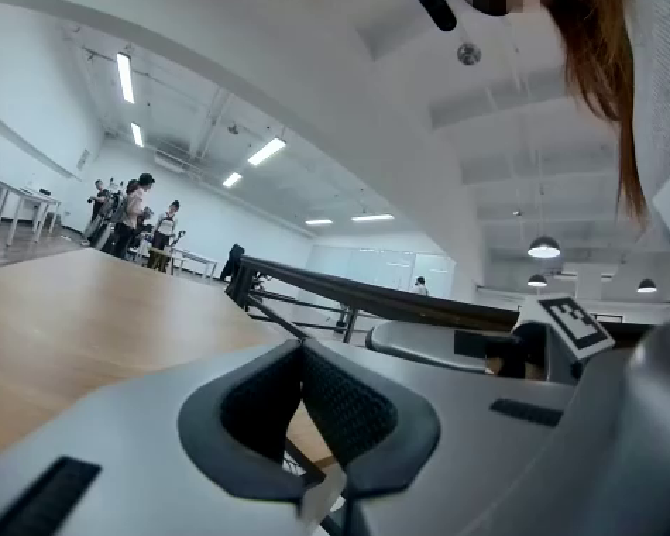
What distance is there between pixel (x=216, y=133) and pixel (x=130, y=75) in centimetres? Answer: 245
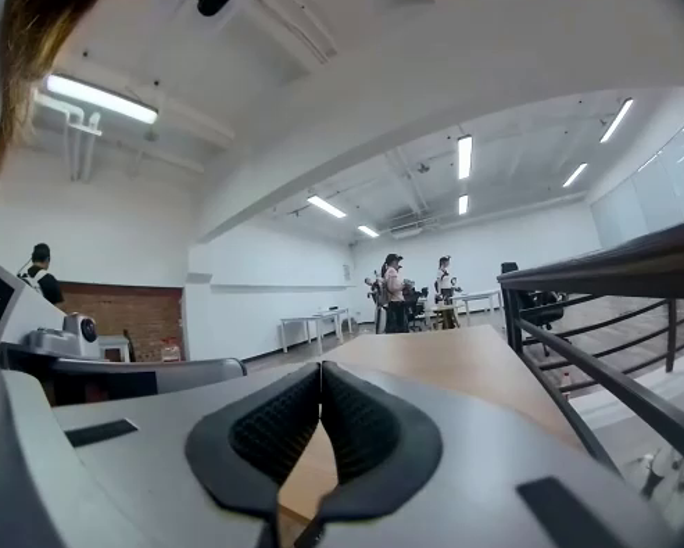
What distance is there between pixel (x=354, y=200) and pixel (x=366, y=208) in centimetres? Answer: 71
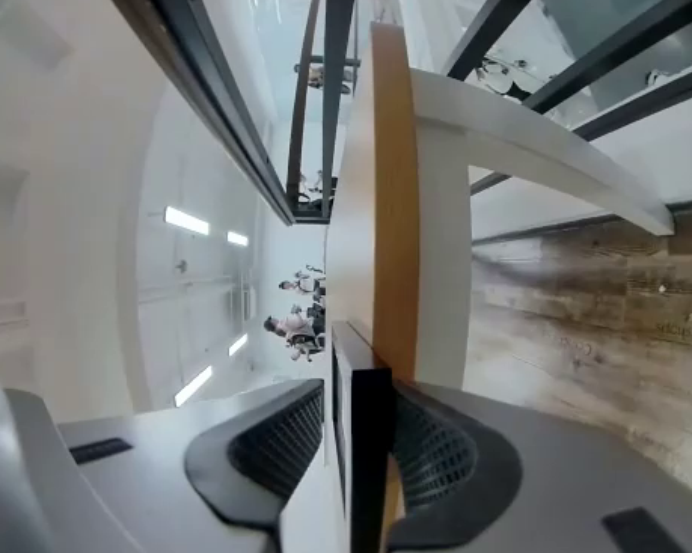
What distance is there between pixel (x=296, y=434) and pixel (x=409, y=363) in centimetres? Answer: 7
